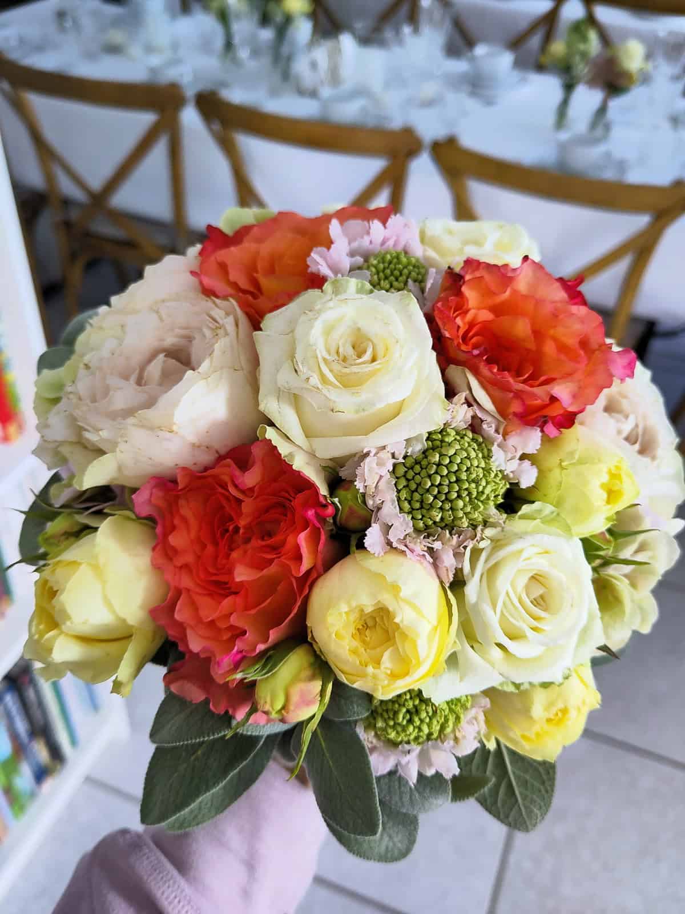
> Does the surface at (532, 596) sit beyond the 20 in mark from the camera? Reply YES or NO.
YES
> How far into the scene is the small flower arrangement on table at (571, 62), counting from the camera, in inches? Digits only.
86
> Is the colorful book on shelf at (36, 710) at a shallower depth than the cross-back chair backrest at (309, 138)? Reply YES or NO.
YES
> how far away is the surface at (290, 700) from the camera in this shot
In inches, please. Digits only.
32
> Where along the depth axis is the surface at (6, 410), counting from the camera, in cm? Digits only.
145
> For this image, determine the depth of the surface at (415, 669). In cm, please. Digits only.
80
